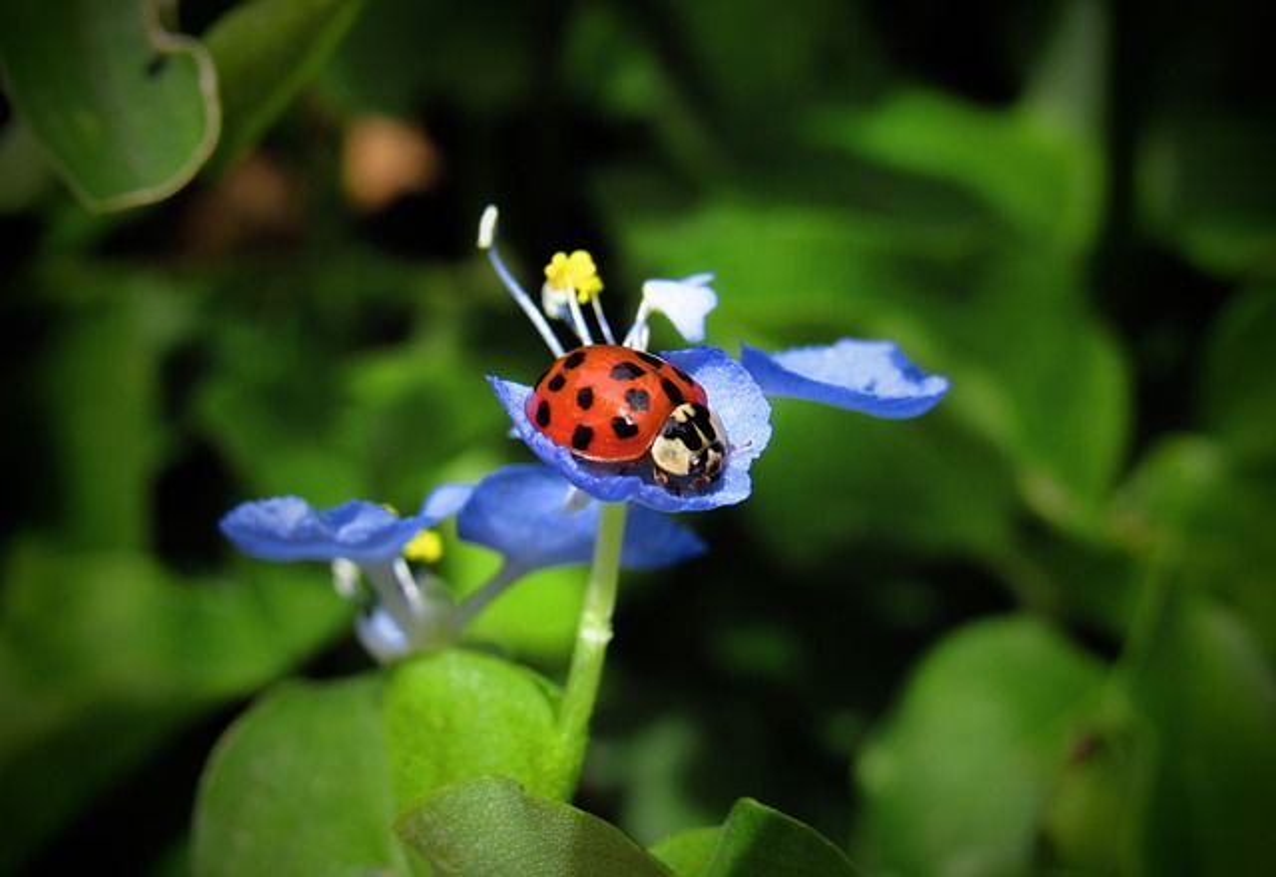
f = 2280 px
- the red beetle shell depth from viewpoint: 3 inches
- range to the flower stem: 3 inches
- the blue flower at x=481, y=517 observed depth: 3 inches
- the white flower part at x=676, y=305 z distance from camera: 3 inches
